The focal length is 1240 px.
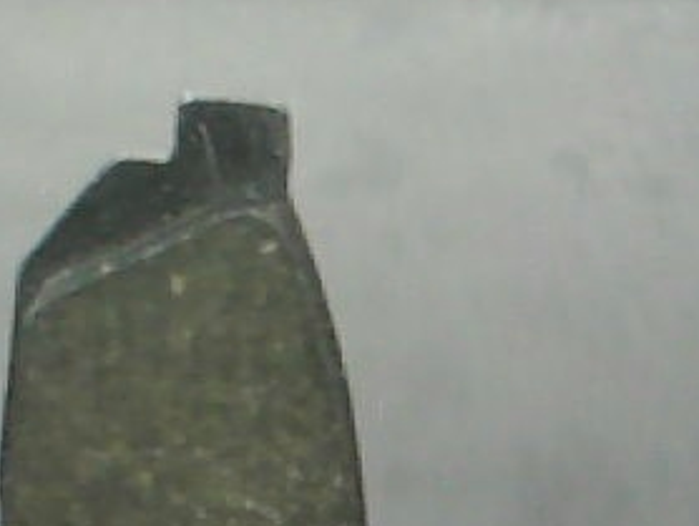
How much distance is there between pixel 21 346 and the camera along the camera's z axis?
11.6 centimetres

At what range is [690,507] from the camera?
0.443 meters

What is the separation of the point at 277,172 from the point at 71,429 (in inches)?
1.37

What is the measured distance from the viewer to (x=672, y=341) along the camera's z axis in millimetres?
516

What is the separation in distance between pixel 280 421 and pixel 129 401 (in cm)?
1.5

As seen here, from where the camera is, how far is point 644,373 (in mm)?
499

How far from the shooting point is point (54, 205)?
1.906ft

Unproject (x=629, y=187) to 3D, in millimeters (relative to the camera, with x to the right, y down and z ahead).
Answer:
(129, -34, 607)

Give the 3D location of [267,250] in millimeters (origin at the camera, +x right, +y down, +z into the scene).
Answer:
(-8, -1, 121)

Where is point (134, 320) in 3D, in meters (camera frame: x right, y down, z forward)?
(-0.021, 0.006, 0.118)

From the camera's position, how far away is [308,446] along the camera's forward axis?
0.121 m

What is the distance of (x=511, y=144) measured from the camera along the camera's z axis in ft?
2.086

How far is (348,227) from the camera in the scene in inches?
22.58

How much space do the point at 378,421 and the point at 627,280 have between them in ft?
0.462

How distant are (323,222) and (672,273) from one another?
0.497 feet

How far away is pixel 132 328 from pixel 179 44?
24.41 inches

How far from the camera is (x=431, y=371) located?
495 mm

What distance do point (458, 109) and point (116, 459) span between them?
1.837 ft
